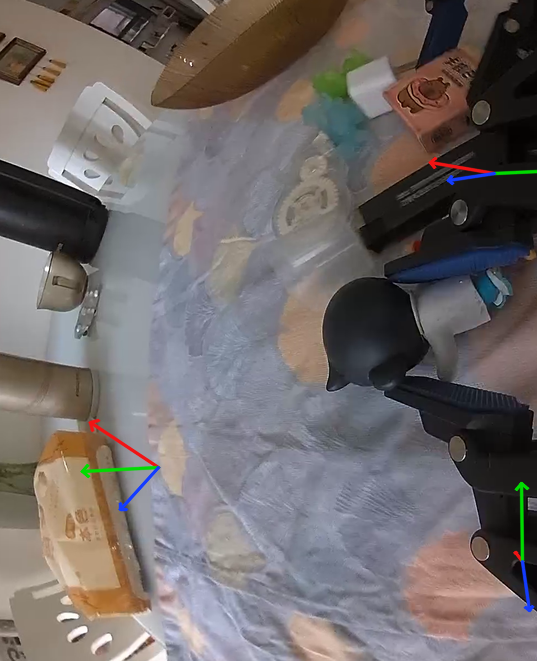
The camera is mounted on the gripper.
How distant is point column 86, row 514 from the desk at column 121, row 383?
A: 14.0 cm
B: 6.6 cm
A
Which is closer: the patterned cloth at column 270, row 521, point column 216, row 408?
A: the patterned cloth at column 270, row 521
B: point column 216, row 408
A
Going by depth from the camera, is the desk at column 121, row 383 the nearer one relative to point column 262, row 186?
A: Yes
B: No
B
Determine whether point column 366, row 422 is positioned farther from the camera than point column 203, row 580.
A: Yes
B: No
B
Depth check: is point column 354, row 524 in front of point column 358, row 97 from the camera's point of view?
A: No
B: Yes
B
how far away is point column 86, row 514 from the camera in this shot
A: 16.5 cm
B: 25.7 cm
B
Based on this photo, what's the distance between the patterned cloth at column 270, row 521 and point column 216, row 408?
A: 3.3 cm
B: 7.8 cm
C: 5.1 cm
B
